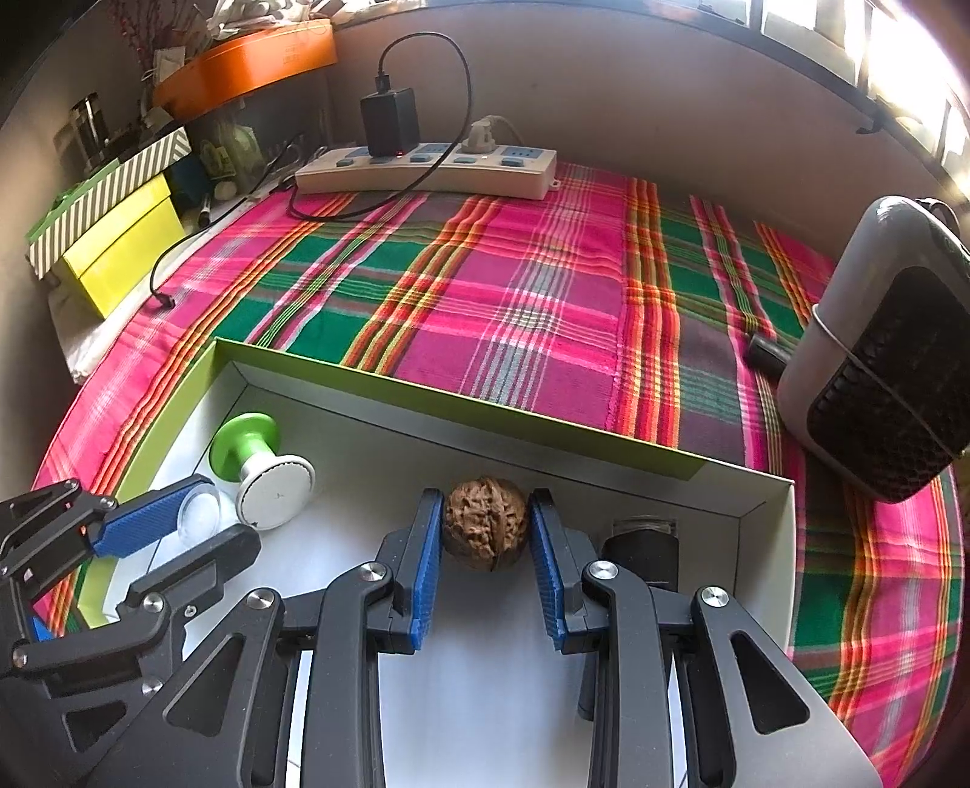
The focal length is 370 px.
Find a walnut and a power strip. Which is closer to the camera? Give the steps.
Walnut: at (486, 526), depth ~ 10.4 cm
Power strip: at (513, 171), depth ~ 25.2 cm
Comparison: 10.4 < 25.2
Closer: walnut
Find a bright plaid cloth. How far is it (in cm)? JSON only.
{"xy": [607, 305], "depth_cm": 19.3}
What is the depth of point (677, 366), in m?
0.17
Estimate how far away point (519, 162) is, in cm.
25.5
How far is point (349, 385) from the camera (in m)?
0.13
